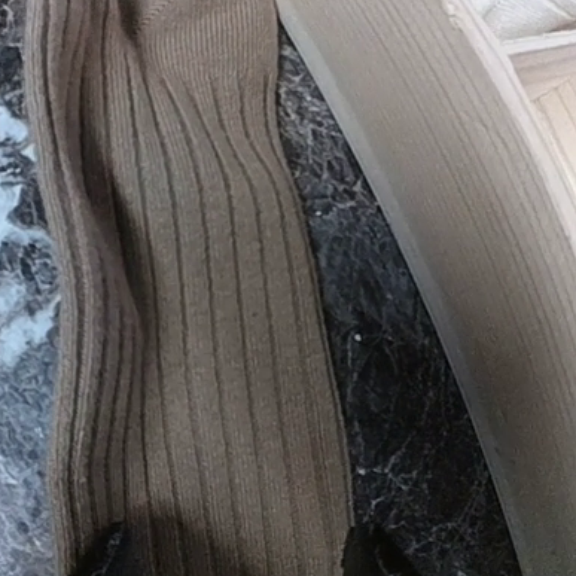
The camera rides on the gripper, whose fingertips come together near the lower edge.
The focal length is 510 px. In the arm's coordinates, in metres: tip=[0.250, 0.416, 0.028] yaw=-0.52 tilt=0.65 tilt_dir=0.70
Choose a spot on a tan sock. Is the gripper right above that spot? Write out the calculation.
Tan sock: at (200, 433)
Spot straight below the gripper: (233, 534)
Offset right in the image: about -0.007 m
Offset up in the image: about 0.022 m
Image right, in the arm's axes = (cos(yaw), sin(yaw)) = (cos(-0.52), sin(-0.52)) = (0.868, -0.497)
Image up, in the arm's axes = (-sin(yaw), cos(yaw)) = (0.497, 0.868)
Move = offset right * image right + offset up * image up = -0.007 * (0.868, -0.497) + 0.022 * (0.497, 0.868) = (0.005, 0.023) m
Goal = tip + move = (0.250, 0.416) + (0.005, 0.023) = (0.255, 0.439) m
Length of the move = sqrt(0.005^2 + 0.023^2) = 0.024 m
Lined up (within 0.02 m)? 0.024 >= 0.02, so no
